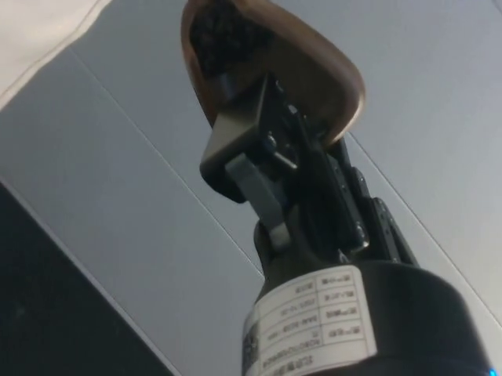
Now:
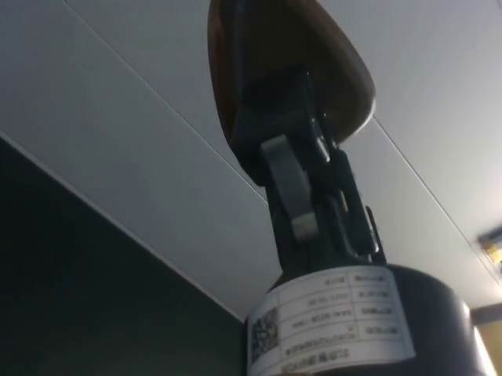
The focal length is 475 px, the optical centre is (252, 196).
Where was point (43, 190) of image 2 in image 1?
[122, 343]
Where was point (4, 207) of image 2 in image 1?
[82, 356]
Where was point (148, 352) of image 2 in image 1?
out of view
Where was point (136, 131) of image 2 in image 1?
[220, 291]
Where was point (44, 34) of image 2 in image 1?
[150, 196]
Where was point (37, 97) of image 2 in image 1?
[134, 251]
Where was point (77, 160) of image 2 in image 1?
[160, 315]
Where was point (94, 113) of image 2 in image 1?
[183, 270]
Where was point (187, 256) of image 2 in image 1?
out of view
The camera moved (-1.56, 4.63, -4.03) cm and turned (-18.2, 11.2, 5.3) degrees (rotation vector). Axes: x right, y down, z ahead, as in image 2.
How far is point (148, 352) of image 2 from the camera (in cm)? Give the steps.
Same point in image 1: out of view, so can't triangulate
Depth by eye ≈ 158.8 cm
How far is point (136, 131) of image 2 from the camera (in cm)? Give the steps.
Same point in image 1: (220, 291)
Lens distortion: small
Without the rotation = (220, 291) rotated by (18.2, -11.2, -5.3) degrees = (127, 146)
Parallax in y = 146 - 131 = 15 px
Pixels from centre = 146 - 196 = -50 px
Depth = (focal length × move down - pixels from centre × move ahead) / parallax = (475 × 4.63 - (-50) × (-4.03)) / 15 = (2199.25 - 201.5) / 15 = 1997.75 / 15 = 133.2 cm
